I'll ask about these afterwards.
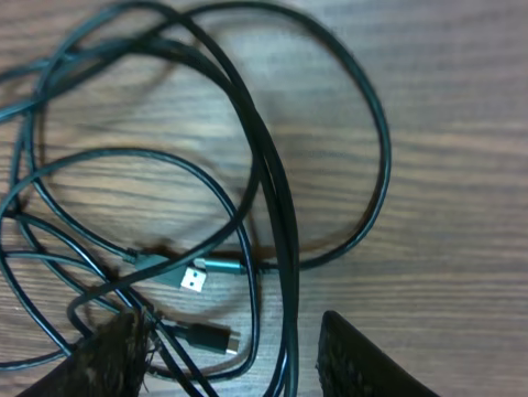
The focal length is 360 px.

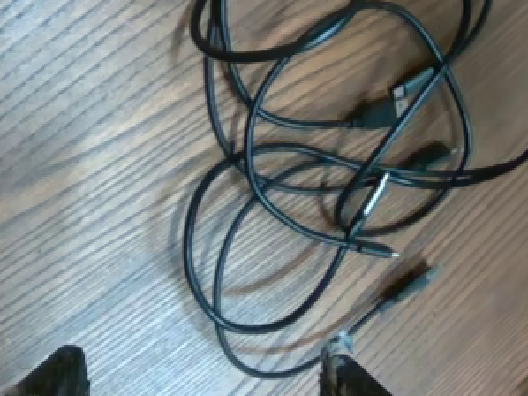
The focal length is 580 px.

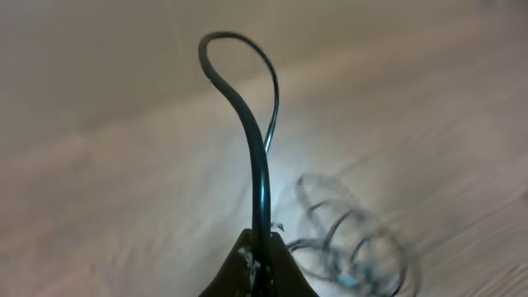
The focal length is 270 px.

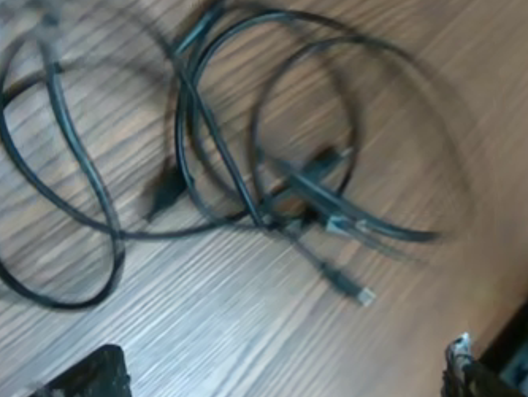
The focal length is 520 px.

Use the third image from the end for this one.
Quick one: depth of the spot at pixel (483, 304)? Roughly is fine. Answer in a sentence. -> It's roughly 43 cm from the lens.
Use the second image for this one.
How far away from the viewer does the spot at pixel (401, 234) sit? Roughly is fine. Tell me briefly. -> About 38 cm.
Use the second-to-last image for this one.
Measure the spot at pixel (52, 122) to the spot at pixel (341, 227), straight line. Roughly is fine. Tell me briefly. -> Best guess: 56 cm.
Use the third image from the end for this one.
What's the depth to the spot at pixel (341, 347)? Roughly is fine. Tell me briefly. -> Maybe 38 cm.
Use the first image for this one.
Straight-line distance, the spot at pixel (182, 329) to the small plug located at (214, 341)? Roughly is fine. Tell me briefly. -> ~2 cm
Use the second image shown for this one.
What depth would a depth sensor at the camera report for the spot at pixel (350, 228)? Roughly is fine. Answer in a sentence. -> It's roughly 35 cm from the lens.
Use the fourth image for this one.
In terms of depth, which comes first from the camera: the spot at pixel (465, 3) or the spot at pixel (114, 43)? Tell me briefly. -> Looks like the spot at pixel (114, 43).
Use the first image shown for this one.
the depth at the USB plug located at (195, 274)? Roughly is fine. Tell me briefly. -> Looks like 20 cm.
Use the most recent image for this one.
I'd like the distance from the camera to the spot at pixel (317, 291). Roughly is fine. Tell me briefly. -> About 37 cm.
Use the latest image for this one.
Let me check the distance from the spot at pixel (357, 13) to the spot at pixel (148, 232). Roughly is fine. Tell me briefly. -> roughly 20 cm
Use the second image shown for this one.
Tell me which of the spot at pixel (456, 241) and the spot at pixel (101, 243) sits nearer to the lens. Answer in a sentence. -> It looks like the spot at pixel (101, 243) is nearer.
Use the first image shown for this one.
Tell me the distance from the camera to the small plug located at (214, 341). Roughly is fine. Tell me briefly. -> Maybe 21 cm.
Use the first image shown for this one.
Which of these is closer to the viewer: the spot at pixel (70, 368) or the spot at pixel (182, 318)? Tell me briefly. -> Should be the spot at pixel (70, 368).
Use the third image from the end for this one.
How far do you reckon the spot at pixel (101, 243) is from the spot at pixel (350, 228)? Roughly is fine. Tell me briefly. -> Straight line: 15 cm.
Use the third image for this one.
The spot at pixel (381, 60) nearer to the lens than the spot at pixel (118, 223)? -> no
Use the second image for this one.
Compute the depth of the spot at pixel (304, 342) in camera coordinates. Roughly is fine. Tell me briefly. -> 36 cm or so.
